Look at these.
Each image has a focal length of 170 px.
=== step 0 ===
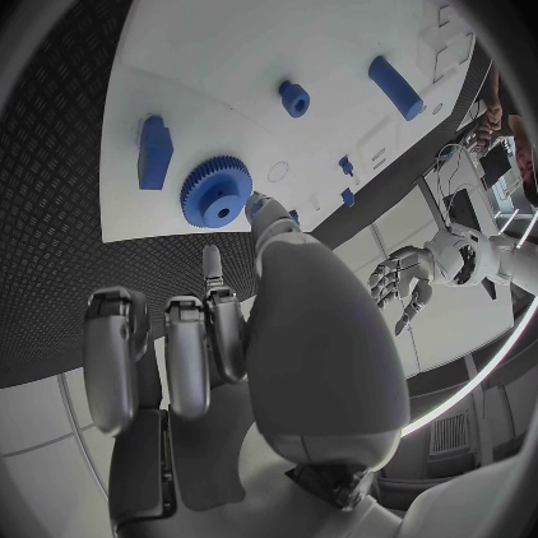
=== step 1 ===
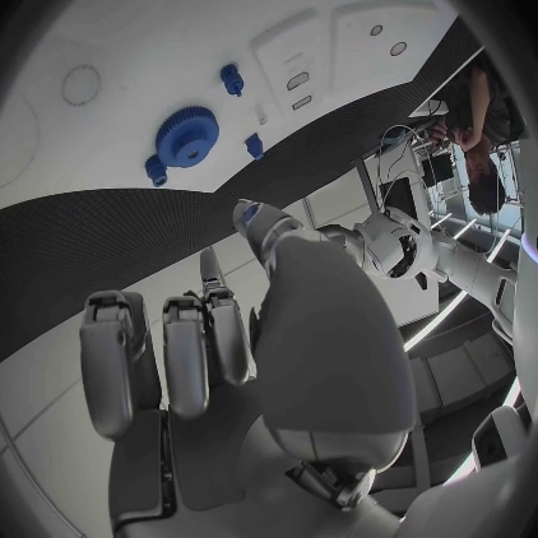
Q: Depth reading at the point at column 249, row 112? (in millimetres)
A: 159 millimeters
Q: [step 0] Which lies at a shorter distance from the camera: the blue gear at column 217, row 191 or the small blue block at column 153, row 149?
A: the small blue block
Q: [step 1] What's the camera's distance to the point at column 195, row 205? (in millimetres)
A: 338 millimeters
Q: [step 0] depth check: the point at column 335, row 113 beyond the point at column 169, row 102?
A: yes
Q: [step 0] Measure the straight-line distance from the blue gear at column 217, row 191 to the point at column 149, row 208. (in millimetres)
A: 58 millimeters
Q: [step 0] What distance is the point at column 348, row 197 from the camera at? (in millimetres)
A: 296 millimeters
